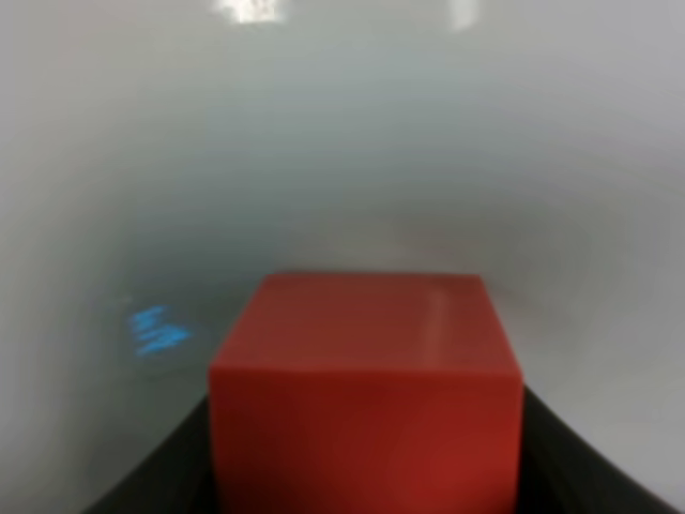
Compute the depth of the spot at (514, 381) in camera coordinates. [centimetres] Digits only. 25.2
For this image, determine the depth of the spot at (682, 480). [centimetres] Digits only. 42.0
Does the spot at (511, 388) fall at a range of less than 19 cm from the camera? no
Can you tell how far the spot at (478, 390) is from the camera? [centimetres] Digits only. 25.4
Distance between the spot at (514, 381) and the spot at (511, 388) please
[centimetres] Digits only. 0.3
